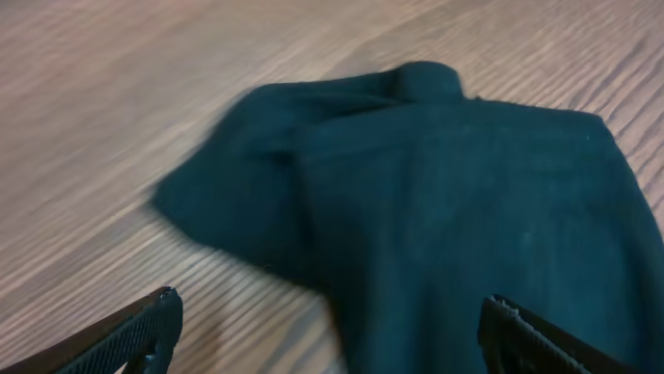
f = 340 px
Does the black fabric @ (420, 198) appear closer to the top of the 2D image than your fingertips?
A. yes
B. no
A
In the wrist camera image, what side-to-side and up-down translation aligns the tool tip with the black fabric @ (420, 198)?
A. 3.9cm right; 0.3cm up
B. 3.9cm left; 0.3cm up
A
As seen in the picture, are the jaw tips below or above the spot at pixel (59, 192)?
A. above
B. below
B
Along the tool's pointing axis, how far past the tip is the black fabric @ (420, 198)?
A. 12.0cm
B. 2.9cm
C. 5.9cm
C
